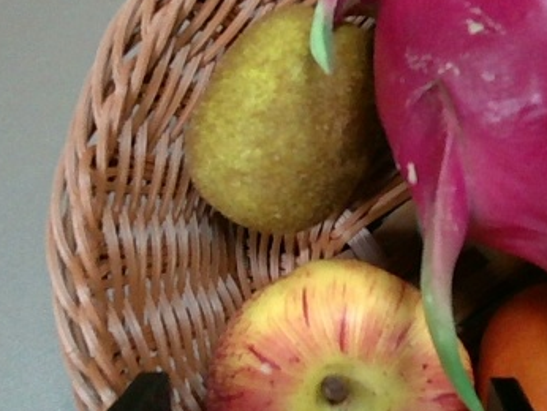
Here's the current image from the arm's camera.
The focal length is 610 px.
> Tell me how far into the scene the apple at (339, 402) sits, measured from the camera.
about 14.8 centimeters
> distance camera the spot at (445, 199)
about 12.3 centimeters
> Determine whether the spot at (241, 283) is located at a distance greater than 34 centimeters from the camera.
no
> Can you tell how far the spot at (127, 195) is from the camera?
about 18.7 centimeters
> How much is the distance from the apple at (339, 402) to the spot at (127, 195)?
about 8.6 centimeters
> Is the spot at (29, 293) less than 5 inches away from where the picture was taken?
no
